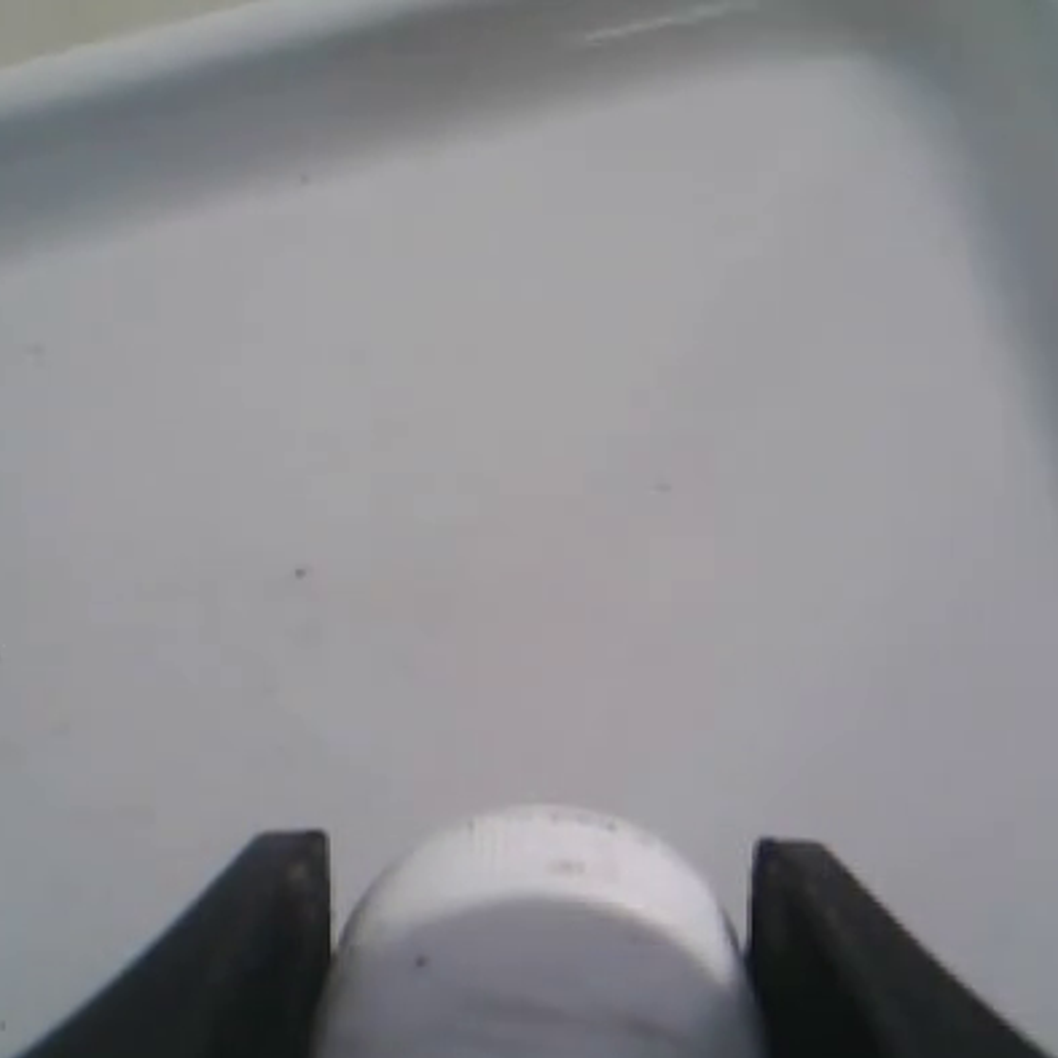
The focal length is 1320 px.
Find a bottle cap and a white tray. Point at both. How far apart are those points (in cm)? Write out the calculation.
Bottle cap: pixel (538, 1056), depth ≈ 9.6 cm
White tray: pixel (492, 404), depth ≈ 15.7 cm
Offset across the image ≈ 5.6 cm
Depth offset = 15.7 - 9.6 = 6.1 cm
Distance = √(offset across the image² + depth offset²) = √(5.6² + 6.1²) = 8.3 cm
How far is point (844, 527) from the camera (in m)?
0.153
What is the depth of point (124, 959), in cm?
14.7
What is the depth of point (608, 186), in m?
0.162
